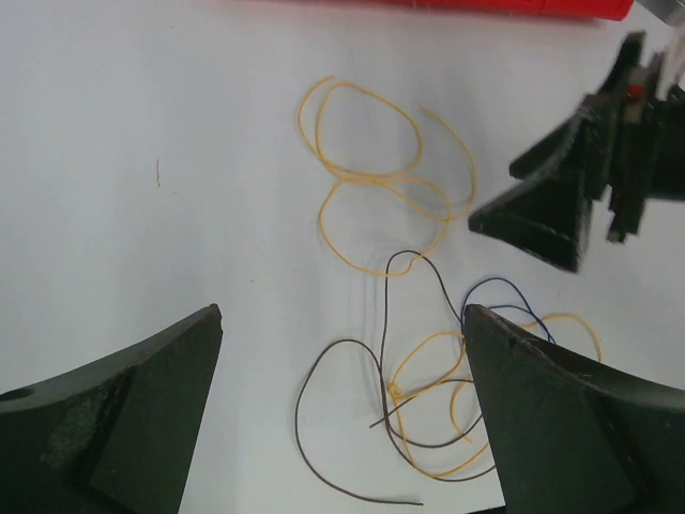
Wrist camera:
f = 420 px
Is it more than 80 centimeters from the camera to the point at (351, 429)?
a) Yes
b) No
b
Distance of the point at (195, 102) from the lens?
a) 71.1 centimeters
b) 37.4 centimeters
b
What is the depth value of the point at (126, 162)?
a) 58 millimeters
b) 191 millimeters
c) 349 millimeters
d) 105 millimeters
c
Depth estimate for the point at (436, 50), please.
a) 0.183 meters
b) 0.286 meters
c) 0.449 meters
c
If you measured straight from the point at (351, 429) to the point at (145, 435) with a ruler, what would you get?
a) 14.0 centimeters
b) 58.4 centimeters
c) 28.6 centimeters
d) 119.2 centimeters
c
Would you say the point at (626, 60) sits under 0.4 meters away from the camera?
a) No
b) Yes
b
